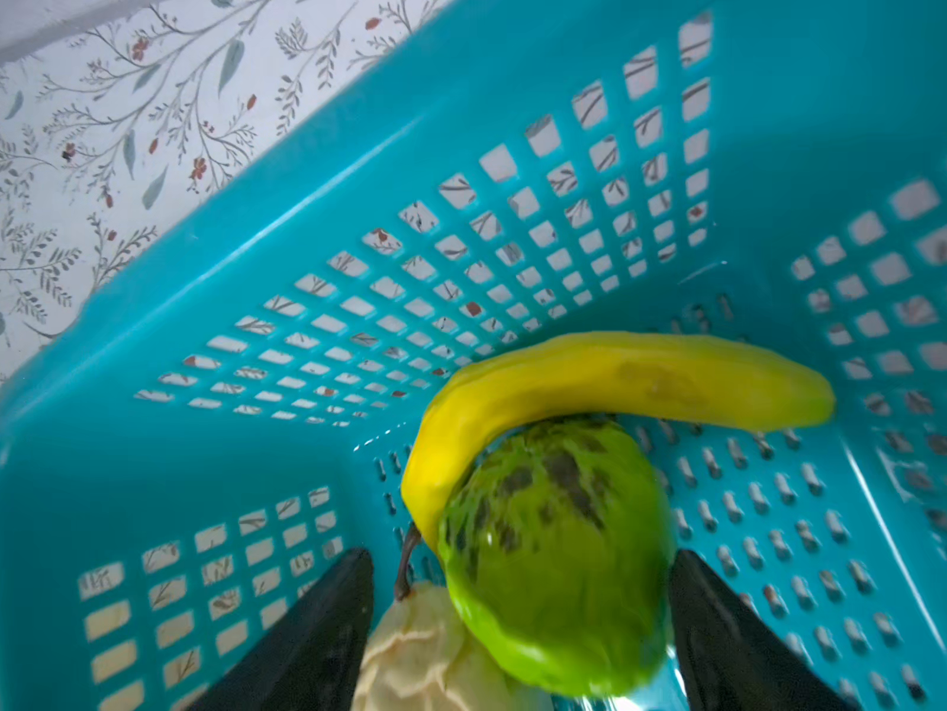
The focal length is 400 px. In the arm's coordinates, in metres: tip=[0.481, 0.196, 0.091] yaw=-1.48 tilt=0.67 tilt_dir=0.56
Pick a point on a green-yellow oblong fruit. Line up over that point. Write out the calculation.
Green-yellow oblong fruit: pixel (554, 534)
Where the gripper would land: (524, 565)
Error right in the picture ≈ 0.007 m
Error up in the picture ≈ 0.007 m
Picture right, in the arm's axes = (cos(yaw), sin(yaw)) = (cos(-1.48), sin(-1.48)) = (0.091, -0.996)
Picture up, in the arm's axes = (-sin(yaw), cos(yaw)) = (0.996, 0.091)
Move = error right · picture right + error up · picture up = 0.007 · (0.091, -0.996) + 0.007 · (0.996, 0.091) = (0.008, -0.006) m
New position = tip + move = (0.481, 0.196) + (0.008, -0.006) = (0.489, 0.190) m
Distance to move = √(0.008² + (-0.006)²) = 0.010 m
Lined up already (within 0.02 m)? 0.010 < 0.02, so yes
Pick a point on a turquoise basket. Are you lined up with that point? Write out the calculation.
Turquoise basket: pixel (582, 164)
Where the gripper would land: (524, 565)
Error right in the picture ≈ 0.018 m
Error up in the picture ≈ 0.090 m
Picture right, in the arm's axes = (cos(yaw), sin(yaw)) = (cos(-1.48), sin(-1.48)) = (0.091, -0.996)
Picture up, in the arm's axes = (-sin(yaw), cos(yaw)) = (0.996, 0.091)
Move = error right · picture right + error up · picture up = 0.018 · (0.091, -0.996) + 0.090 · (0.996, 0.091) = (0.091, -0.010) m
New position = tip + move = (0.481, 0.196) + (0.091, -0.010) = (0.572, 0.186) m
Distance to move = √(0.091² + (-0.010)²) = 0.092 m
Lined up (within 0.02 m)? 0.092 ≥ 0.02, so no
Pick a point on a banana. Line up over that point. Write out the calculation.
Banana: pixel (693, 378)
Where the gripper would land: (524, 565)
Error right in the picture ≈ 0.043 m
Error up in the picture ≈ 0.044 m
Picture right, in the arm's axes = (cos(yaw), sin(yaw)) = (cos(-1.48), sin(-1.48)) = (0.091, -0.996)
Picture up, in the arm's axes = (-sin(yaw), cos(yaw)) = (0.996, 0.091)
Move = error right · picture right + error up · picture up = 0.043 · (0.091, -0.996) + 0.044 · (0.996, 0.091) = (0.048, -0.039) m
New position = tip + move = (0.481, 0.196) + (0.048, -0.039) = (0.529, 0.157) m
Distance to move = √(0.048² + (-0.039)²) = 0.062 m
Lined up already (within 0.02 m)? 0.062 ≥ 0.02, so no
